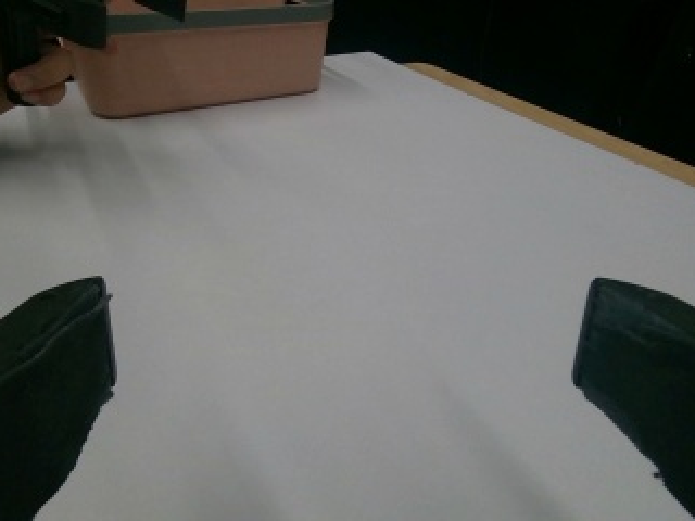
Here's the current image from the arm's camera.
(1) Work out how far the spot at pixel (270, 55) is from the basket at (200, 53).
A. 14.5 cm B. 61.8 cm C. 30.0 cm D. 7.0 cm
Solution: D. 7.0 cm
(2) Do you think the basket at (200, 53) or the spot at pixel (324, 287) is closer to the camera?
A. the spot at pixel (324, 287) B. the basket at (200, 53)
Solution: A. the spot at pixel (324, 287)
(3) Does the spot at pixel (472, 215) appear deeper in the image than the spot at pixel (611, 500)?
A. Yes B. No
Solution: A. Yes
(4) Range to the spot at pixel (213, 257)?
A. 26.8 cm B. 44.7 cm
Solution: A. 26.8 cm
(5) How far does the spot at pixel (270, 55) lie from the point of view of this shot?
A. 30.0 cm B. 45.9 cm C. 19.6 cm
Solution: B. 45.9 cm
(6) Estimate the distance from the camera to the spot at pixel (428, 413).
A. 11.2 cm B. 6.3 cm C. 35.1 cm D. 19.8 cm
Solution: D. 19.8 cm
